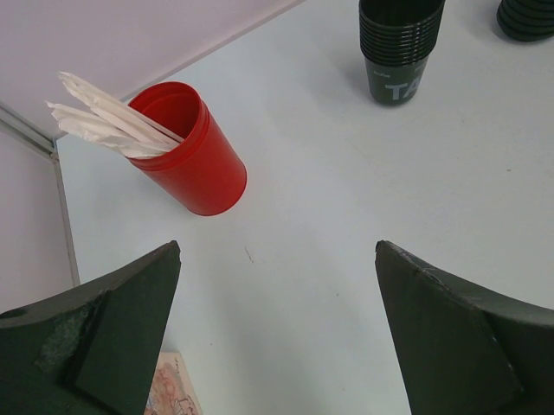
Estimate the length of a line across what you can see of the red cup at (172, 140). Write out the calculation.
True size ≈ 18.0 cm
Opposite edges: (141, 91), (218, 213)
Apparent size = √((218 − 141)² + (213 − 91)²) = 144 px
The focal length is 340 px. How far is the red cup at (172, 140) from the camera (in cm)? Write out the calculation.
Depth = focal length × true size ÷ apparent size = 340 × 18.0 ÷ 144 = 42.5 cm
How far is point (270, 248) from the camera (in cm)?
44.5
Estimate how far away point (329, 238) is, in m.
0.431
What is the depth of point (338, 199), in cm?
44.8
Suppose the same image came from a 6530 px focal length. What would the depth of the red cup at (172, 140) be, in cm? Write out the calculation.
Depth = focal length × true size ÷ apparent size = 6530 × 18.0 ÷ 144 = 816.2 cm
